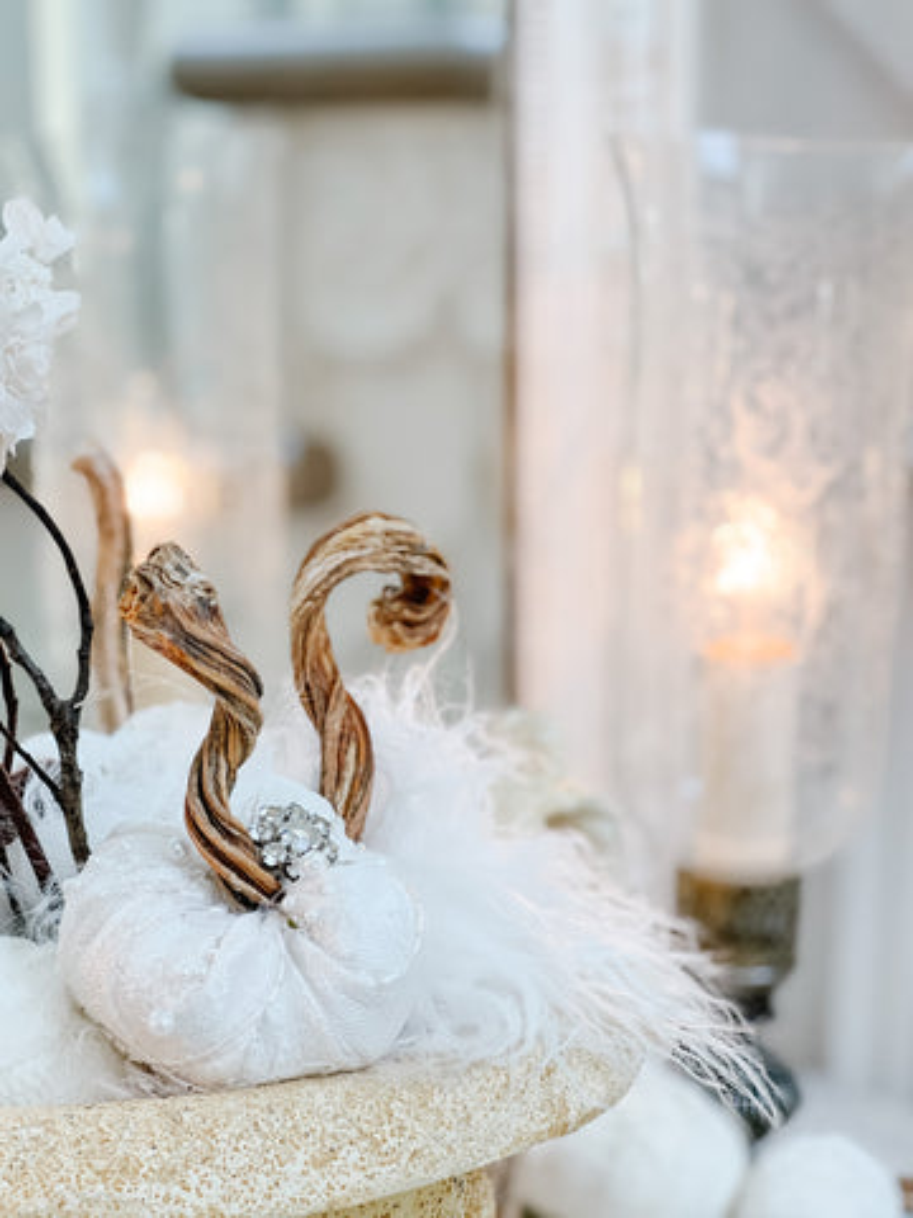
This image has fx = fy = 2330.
> Q: distance between the lit candle at x=749, y=704 and the white fabric pumpkin at x=239, y=957 (centimetres)?
47.0 centimeters.
> Do you think the lit candle at x=749, y=704 or the twisted vine stem at x=234, y=719 is bigger in real life?
The lit candle.
> How wide must the gripper open to fit around the rhinestone brooch (centimetres)?
2.7 centimeters.
> If you measured from the camera, would the lit candle at x=749, y=704 or the twisted vine stem at x=234, y=719 be closer?
The twisted vine stem.
